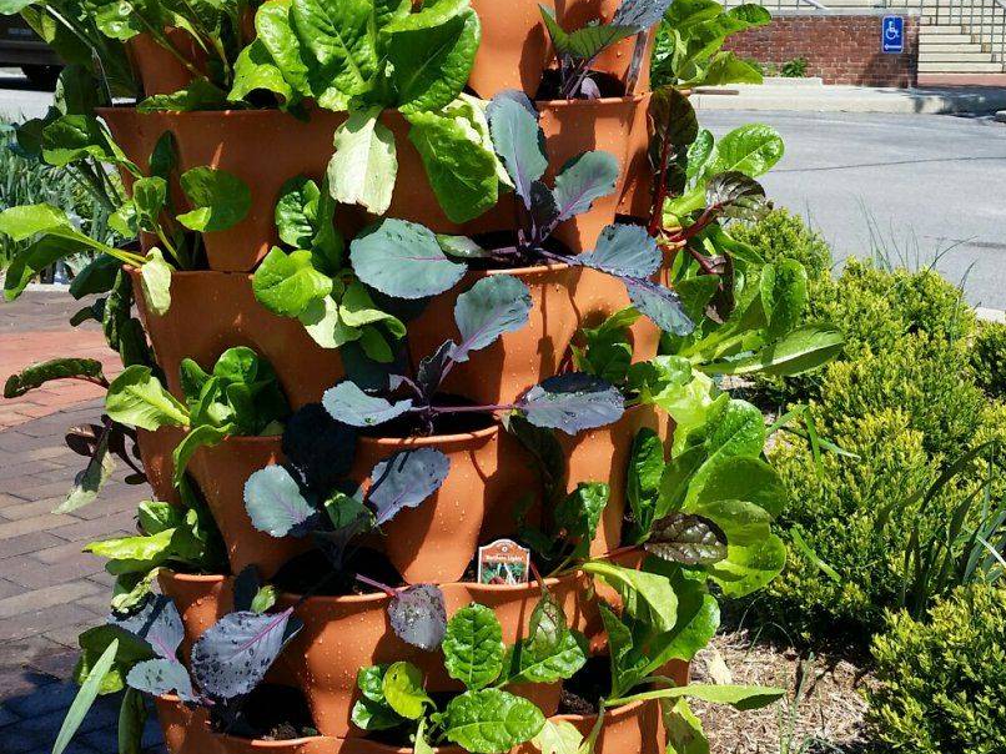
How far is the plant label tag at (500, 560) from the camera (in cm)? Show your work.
Endpoints: (476, 563), (531, 563)
Actual size ~ 6.8 cm
Size in the image = 531 - 476 = 55 px
Focal length ~ 1500 px
Distance from the camera = focal length * actual size / size in the image = 1500 * 6.8 / 55 = 185.5 cm
